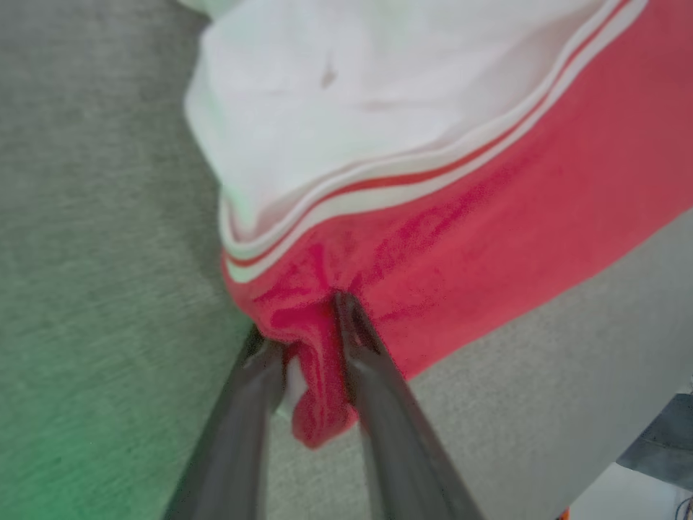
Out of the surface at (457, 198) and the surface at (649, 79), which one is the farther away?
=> The surface at (649, 79)
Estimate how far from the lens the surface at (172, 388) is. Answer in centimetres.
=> Around 8.8 cm
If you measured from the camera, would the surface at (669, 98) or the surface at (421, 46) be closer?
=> The surface at (421, 46)
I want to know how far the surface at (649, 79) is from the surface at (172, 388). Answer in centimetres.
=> Around 21.0 cm
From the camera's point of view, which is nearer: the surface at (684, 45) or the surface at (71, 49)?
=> The surface at (71, 49)
